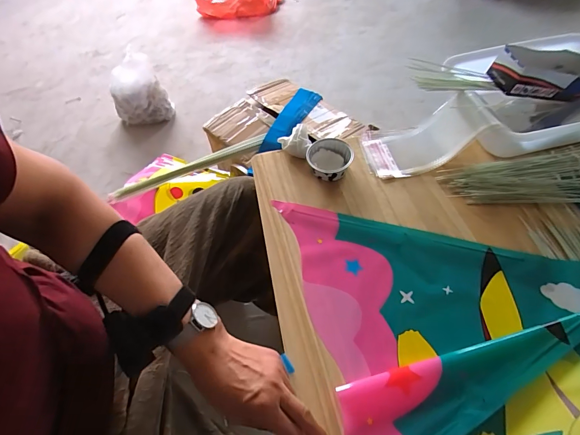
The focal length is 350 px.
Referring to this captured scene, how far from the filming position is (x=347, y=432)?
40.9 centimetres

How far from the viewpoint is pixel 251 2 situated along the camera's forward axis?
2.190 meters

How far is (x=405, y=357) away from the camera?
448mm

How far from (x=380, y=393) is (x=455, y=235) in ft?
0.928

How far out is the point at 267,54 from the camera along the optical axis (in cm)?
196.0

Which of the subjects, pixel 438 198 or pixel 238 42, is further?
pixel 238 42

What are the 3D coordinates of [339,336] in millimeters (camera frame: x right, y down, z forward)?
(67, 162, 473)

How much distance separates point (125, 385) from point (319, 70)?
63.72 inches

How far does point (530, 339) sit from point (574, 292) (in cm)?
11.5

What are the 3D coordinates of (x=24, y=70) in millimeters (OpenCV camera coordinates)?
(-1434, -793, 1886)

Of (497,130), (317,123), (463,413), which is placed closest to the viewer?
(463,413)

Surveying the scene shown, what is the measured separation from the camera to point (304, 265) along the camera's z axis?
0.541 metres

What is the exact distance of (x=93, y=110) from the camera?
1.731 meters

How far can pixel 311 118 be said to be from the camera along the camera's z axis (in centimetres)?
102.9

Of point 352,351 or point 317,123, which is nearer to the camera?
point 352,351

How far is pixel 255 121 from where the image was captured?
1.021 metres

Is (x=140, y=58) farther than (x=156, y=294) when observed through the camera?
Yes

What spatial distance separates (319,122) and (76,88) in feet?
4.899

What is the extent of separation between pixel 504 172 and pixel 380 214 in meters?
0.234

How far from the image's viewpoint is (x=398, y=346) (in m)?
0.462

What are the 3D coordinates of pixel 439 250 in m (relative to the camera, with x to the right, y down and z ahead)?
(0.231, 0.051, 0.538)

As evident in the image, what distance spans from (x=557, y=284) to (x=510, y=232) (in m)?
0.097

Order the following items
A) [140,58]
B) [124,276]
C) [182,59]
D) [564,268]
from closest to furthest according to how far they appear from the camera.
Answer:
[124,276] < [564,268] < [140,58] < [182,59]
